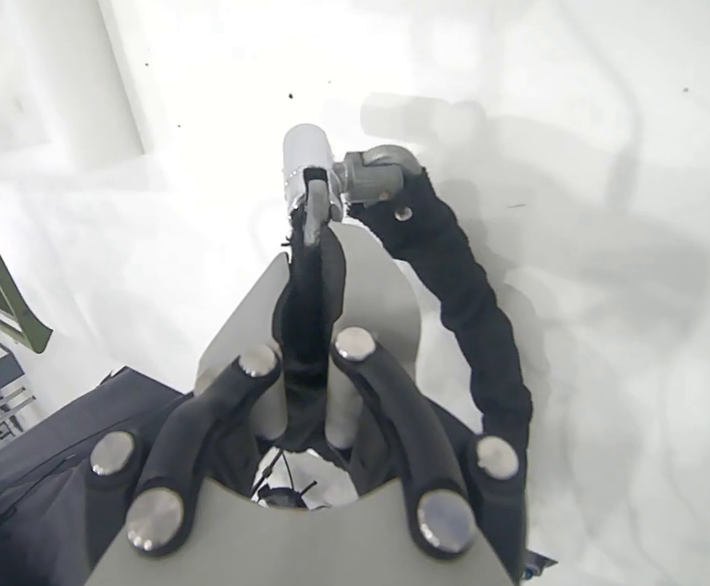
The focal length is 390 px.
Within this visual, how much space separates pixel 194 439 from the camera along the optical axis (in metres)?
0.072

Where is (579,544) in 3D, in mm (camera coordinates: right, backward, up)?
(134, -247, -150)

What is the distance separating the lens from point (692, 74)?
116 mm

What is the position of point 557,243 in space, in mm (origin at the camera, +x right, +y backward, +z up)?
(81, -161, 20)

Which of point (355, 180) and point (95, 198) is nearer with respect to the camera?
point (355, 180)

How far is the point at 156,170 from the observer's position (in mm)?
245

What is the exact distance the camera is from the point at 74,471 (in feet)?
2.687

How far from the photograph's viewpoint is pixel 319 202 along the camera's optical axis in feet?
0.378

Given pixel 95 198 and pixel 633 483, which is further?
pixel 95 198

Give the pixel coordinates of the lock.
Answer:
(306, 155)

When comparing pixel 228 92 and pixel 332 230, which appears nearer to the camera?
pixel 332 230

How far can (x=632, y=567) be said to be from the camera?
238 millimetres

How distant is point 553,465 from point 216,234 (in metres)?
0.242

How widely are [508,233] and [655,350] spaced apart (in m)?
0.074

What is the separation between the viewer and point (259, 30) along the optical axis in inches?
6.47

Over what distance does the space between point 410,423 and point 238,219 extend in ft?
0.642

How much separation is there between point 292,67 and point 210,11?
0.054 m

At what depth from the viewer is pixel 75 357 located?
3095 mm
